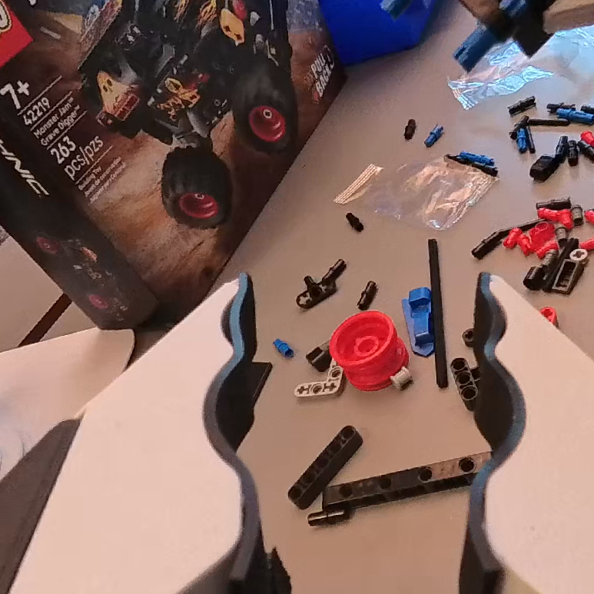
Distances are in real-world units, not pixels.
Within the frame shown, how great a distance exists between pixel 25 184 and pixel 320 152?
0.656 ft

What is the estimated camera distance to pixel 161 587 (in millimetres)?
67

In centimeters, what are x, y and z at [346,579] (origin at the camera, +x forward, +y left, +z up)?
(21.6, -1.8, -10.3)

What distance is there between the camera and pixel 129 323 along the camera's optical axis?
390mm

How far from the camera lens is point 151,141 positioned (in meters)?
0.35

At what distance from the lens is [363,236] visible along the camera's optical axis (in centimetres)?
35.6

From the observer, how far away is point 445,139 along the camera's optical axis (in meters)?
0.39

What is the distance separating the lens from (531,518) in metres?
0.07

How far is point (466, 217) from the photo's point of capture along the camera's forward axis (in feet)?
1.06

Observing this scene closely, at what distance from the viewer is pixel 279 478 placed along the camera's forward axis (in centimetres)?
26.3

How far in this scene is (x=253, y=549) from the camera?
71 mm

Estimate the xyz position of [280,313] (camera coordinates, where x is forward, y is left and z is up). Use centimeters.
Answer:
(34.1, 0.8, -1.1)

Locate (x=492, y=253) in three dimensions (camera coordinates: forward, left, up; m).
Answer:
(0.296, -0.097, 0.020)
